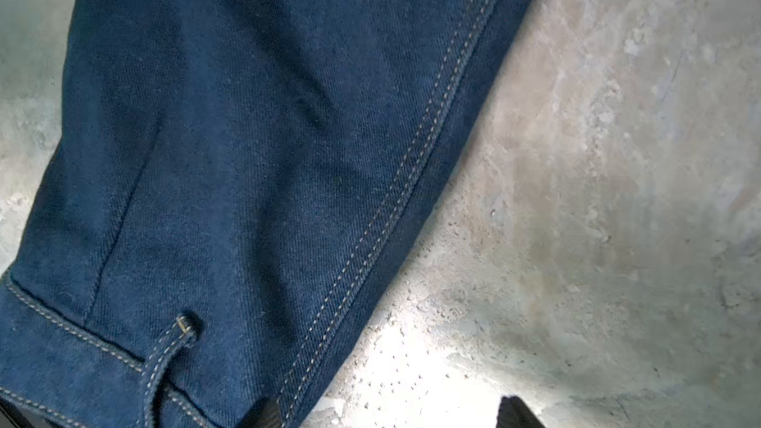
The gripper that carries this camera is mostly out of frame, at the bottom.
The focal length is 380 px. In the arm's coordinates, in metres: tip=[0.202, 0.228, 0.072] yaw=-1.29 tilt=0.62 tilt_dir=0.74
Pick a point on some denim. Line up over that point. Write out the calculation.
Denim: pixel (299, 11)
Where the gripper would land: (420, 351)
Offset right in the picture ≈ -0.049 m
Offset up in the picture ≈ 0.134 m
Picture right, in the arm's axes = (cos(yaw), sin(yaw)) = (cos(-1.29), sin(-1.29)) = (0.277, -0.961)
Picture up, in the arm's axes = (-sin(yaw), cos(yaw)) = (0.961, 0.277)
Move = offset right × picture right + offset up × picture up = -0.049 × (0.277, -0.961) + 0.134 × (0.961, 0.277) = (0.115, 0.084) m
Goal = tip + move = (0.202, 0.228) + (0.115, 0.084) = (0.317, 0.312) m
Distance to move = √(0.115² + 0.084²) = 0.142 m
Already lined up (within 0.02 m)? 0.142 ≥ 0.02, so no
